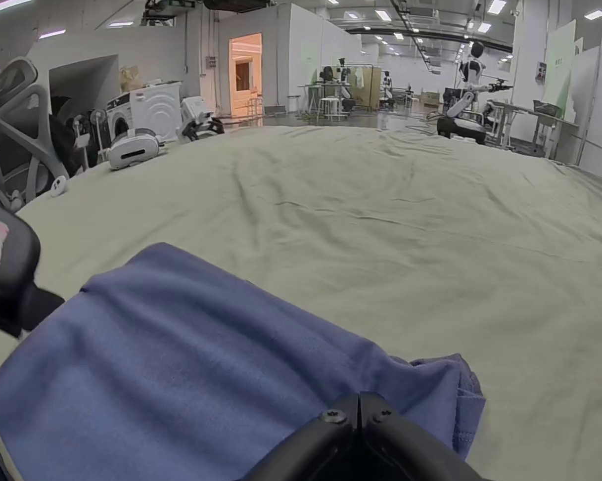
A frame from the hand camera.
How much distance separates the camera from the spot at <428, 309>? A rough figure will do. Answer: The spot at <428, 309> sits about 18 cm away.
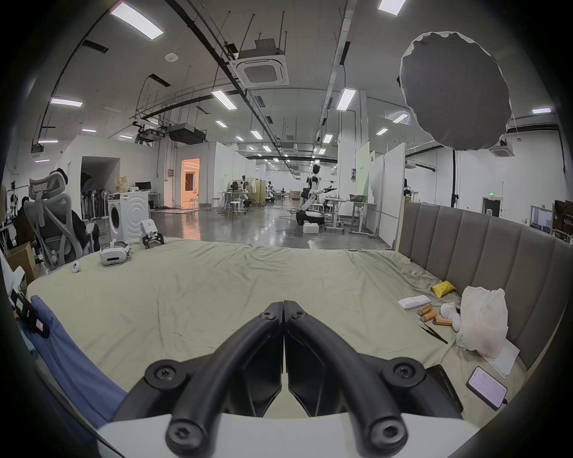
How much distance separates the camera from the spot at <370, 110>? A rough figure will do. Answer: The spot at <370, 110> sits about 501 cm away.
